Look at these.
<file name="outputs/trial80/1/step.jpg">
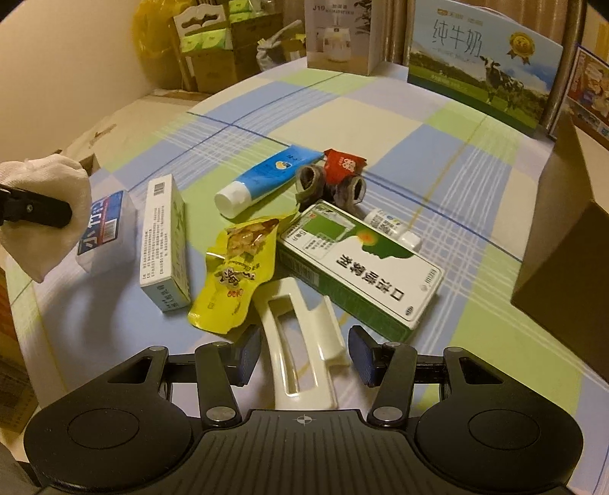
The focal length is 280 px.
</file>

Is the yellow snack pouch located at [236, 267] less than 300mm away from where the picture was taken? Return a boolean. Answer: True
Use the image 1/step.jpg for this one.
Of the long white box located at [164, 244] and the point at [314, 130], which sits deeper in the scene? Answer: The point at [314, 130] lies farther out.
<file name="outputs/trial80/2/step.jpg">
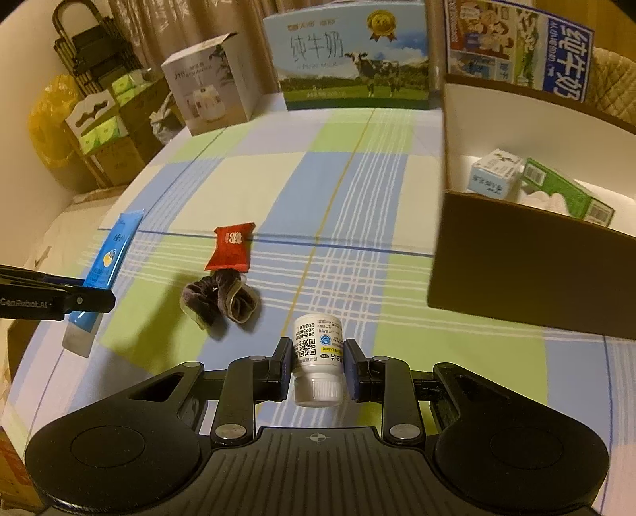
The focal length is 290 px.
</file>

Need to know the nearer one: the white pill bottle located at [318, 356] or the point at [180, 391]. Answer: That would be the point at [180, 391].
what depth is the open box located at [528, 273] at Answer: The open box located at [528, 273] sits about 160mm away.
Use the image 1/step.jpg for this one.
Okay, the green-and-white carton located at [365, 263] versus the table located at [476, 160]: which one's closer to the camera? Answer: The green-and-white carton, I think.
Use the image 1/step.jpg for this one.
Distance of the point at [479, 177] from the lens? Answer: The point at [479, 177] sits about 286mm away.
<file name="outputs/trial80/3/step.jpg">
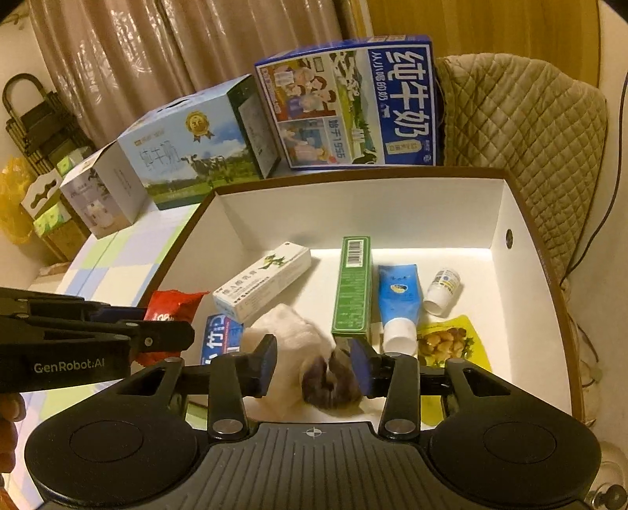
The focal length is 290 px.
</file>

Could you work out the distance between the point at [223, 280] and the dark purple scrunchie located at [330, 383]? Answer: Roughly 197mm in a straight line.
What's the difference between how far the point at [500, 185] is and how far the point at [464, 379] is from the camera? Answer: by 178mm
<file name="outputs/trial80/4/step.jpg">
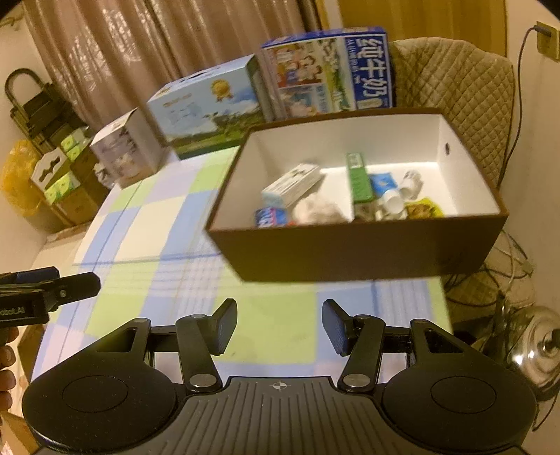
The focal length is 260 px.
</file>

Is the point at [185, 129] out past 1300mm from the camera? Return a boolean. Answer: False
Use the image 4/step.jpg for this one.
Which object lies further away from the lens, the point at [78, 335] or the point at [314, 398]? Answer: That's the point at [78, 335].
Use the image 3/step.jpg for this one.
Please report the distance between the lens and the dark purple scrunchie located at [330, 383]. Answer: About 245mm.
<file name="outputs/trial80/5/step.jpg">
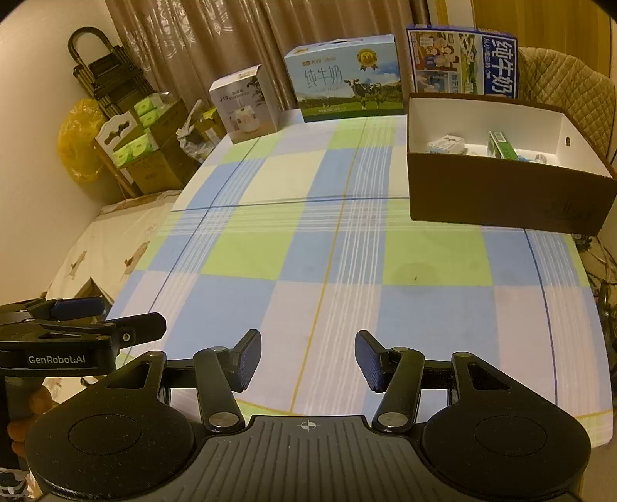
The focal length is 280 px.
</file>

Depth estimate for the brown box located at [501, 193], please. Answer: It's 316mm away.
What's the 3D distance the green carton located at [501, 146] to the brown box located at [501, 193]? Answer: That's roughly 154mm.
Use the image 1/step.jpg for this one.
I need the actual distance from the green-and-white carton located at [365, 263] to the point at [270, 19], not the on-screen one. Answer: Approximately 1341mm.
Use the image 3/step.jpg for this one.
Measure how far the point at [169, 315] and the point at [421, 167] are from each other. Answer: Just about 258mm.
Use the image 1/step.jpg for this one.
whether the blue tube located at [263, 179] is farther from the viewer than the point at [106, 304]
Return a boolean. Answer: True
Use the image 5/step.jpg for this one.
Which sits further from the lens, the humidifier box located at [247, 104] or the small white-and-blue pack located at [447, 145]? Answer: The humidifier box is further away.
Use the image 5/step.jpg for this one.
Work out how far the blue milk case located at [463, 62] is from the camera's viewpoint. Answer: 490mm or so.
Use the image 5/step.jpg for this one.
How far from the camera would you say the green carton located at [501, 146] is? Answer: Depth: 388mm.
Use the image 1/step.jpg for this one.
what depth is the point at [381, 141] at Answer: I'd say 326mm.
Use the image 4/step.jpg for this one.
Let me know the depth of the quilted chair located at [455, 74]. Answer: It's roughly 448mm from the lens.
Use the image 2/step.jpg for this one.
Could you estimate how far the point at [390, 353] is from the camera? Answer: Somewhere near 218mm.
